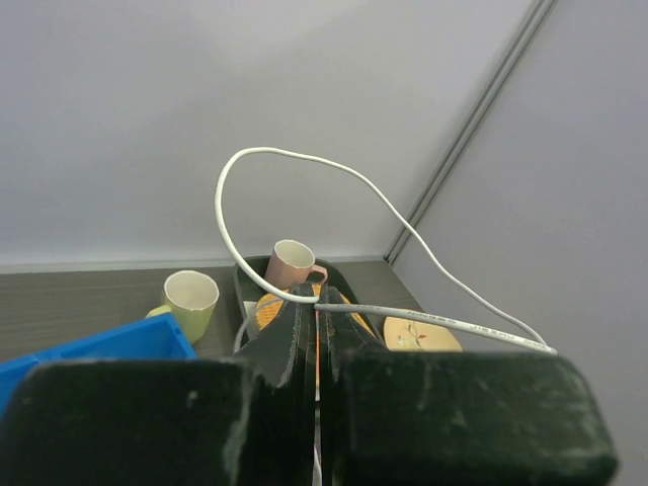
Q: Between the point at x=461, y=343 and the point at x=371, y=109, which is further from where the shot was taken?
A: point at x=461, y=343
Q: Which is at a greater distance from the camera, the point at x=139, y=76 or the point at x=589, y=318?
A: point at x=589, y=318
Q: Between the point at x=371, y=109 and the point at x=186, y=39, what's the distance? I need it in centimetres. Digits only.
A: 36.8
